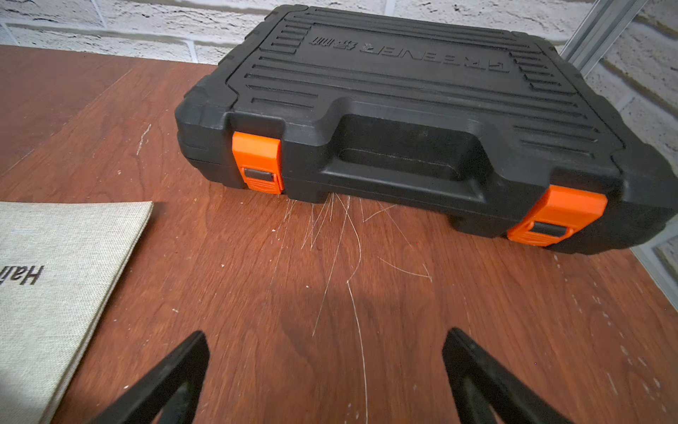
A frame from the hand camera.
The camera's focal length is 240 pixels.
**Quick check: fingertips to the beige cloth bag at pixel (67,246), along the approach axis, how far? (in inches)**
3.4 inches

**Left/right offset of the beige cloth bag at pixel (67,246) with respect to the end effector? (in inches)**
left by 7.9 inches

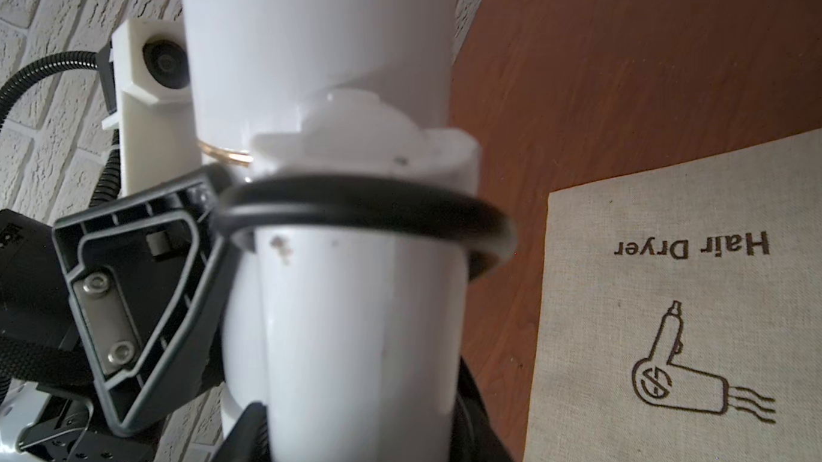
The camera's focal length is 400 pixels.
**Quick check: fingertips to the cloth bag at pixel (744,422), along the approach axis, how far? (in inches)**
3.2 inches

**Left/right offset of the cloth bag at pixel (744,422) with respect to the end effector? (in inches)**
right by 7.9 inches

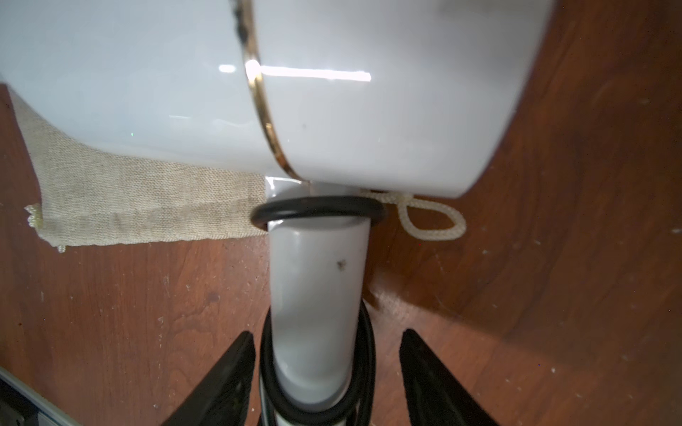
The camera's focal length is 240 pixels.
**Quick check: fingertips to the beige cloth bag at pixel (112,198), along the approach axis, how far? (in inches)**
2.6 inches

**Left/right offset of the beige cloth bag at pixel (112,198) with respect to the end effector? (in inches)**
left by 5.1 inches

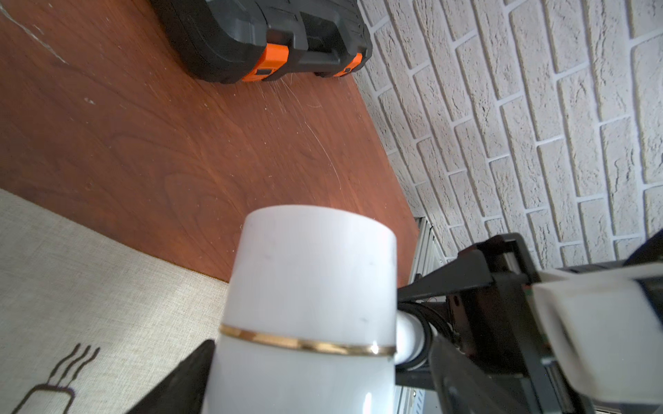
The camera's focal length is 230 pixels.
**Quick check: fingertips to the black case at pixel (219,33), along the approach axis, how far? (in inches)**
6.7 inches

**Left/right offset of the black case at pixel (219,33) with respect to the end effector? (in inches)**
left by 3.5 inches

